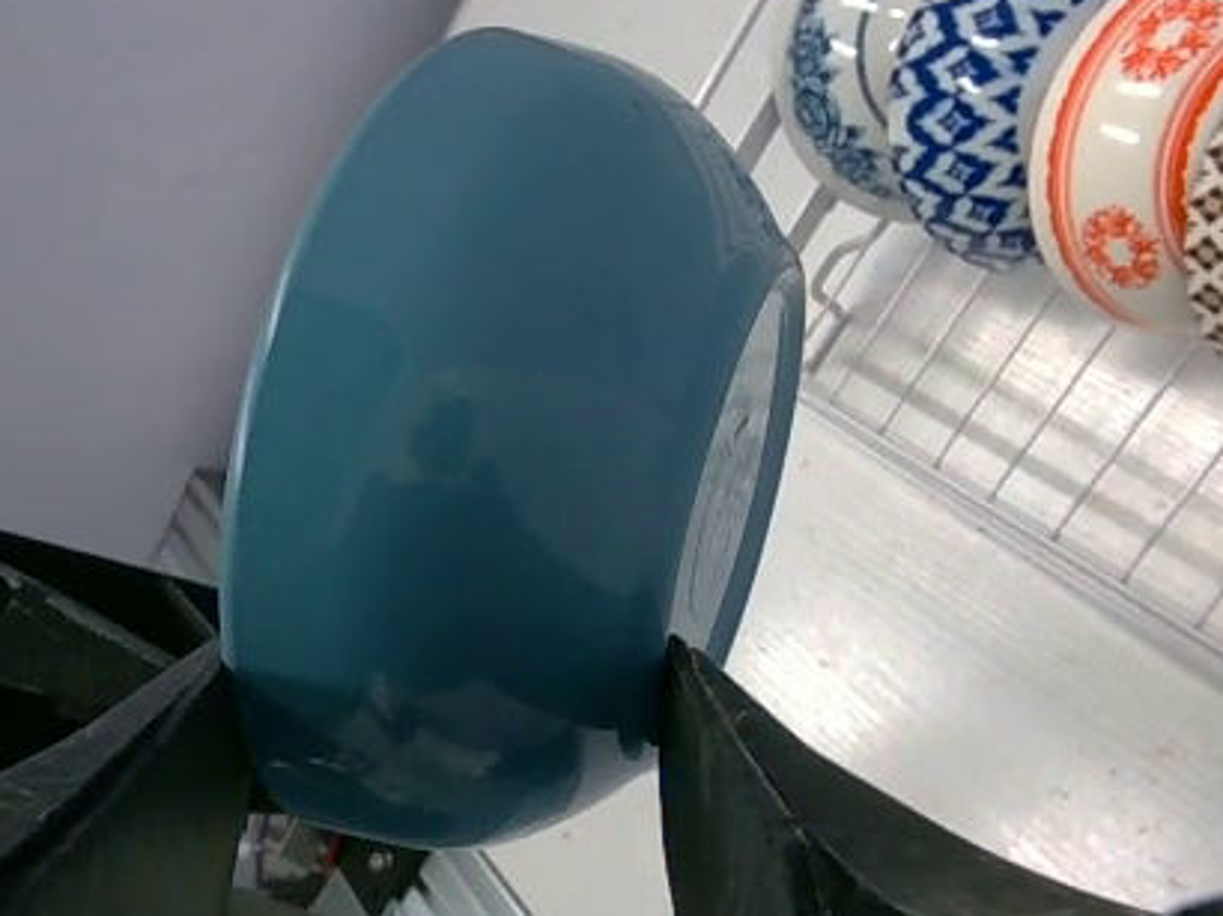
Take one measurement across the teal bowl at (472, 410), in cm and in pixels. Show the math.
Real size ~ 10.3 cm
Opposite edges: (417, 848), (600, 55)
Size in pixels = sqrt((600 - 417)**2 + (848 - 55)**2) = 814 px
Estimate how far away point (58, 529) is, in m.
0.884
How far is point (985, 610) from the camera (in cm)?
45.5
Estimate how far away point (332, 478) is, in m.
0.121
